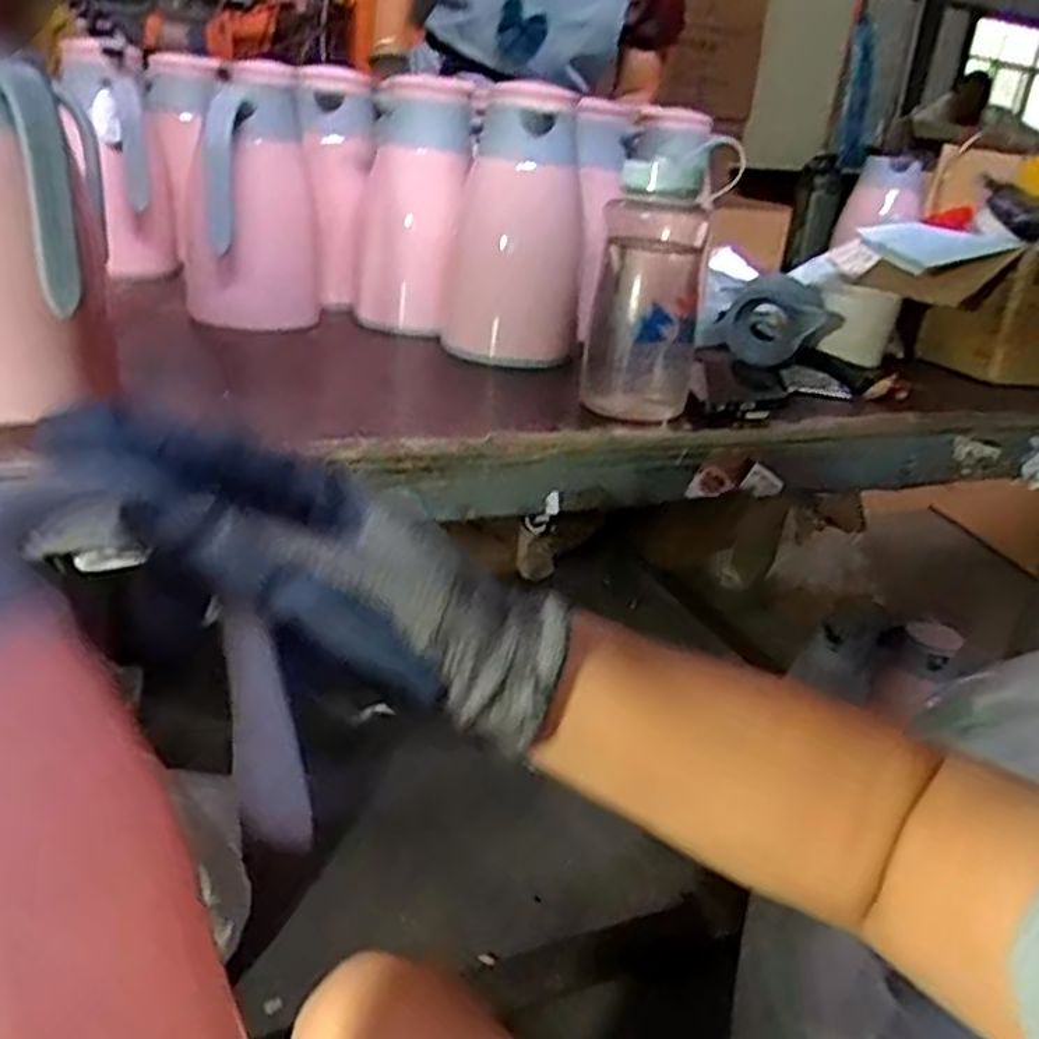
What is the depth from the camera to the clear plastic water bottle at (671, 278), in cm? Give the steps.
Edge pixels: (711, 136), (638, 423)
True span parallel to the image plane ≈ 23.9 cm
Apparent span = √((711 - 638)² + (423 - 136)²) = 296 px
Focal length ≈ 880 px
Distance = focal length × true span / apparent span = 880 × 23.9 / 296 = 71.1 cm
